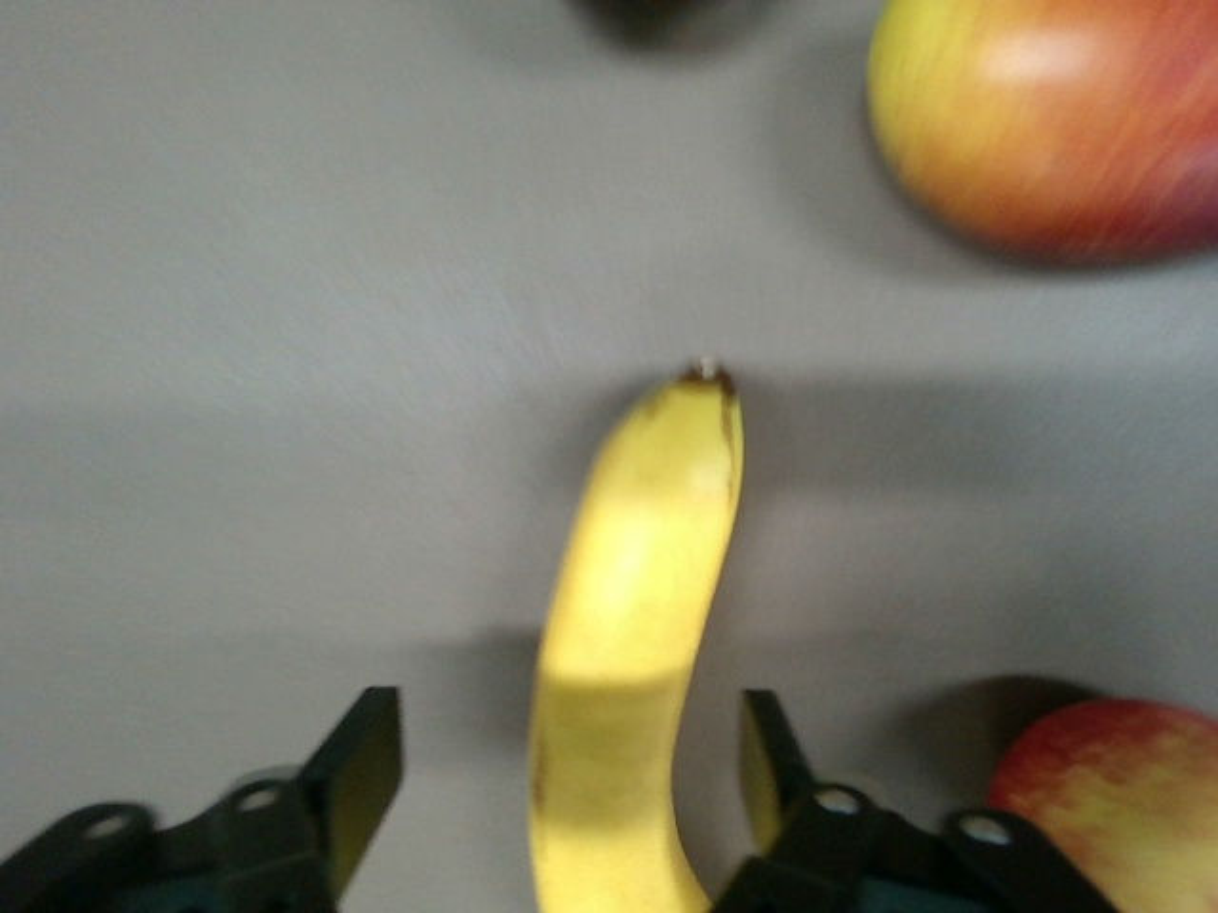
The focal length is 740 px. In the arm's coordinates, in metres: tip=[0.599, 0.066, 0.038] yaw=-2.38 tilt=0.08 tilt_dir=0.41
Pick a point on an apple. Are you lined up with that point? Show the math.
Apple: pixel (1051, 124)
Going straight down, the gripper lands at: (572, 731)
Error right in the picture ≈ 0.096 m
Error up in the picture ≈ 0.125 m
Picture right, in the arm's axes = (cos(yaw), sin(yaw)) = (cos(-2.38), sin(-2.38)) = (-0.724, -0.690)
Picture up, in the arm's axes = (-sin(yaw), cos(yaw)) = (0.690, -0.724)
Move = error right × picture right + error up × picture up = 0.096 × (-0.724, -0.690) + 0.125 × (0.690, -0.724) = (0.017, -0.157) m
New position = tip + move = (0.599, 0.066) + (0.017, -0.157) = (0.616, -0.091) m
Length of the move = √(0.017² + (-0.157)²) = 0.158 m
Lined up (within 0.02 m)? 0.158 ≥ 0.02, so no
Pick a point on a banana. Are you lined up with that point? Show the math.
Banana: pixel (636, 584)
Going straight down, the gripper lands at: (572, 731)
Error right in the picture ≈ 0.015 m
Error up in the picture ≈ 0.034 m
Picture right, in the arm's axes = (cos(yaw), sin(yaw)) = (cos(-2.38), sin(-2.38)) = (-0.724, -0.690)
Picture up, in the arm's axes = (-sin(yaw), cos(yaw)) = (0.690, -0.724)
Move = error right × picture right + error up × picture up = 0.015 × (-0.724, -0.690) + 0.034 × (0.690, -0.724) = (0.013, -0.035) m
New position = tip + move = (0.599, 0.066) + (0.013, -0.035) = (0.612, 0.031) m
Length of the move = √(0.013² + (-0.035)²) = 0.037 m
Lined up (within 0.02 m)? 0.037 ≥ 0.02, so no
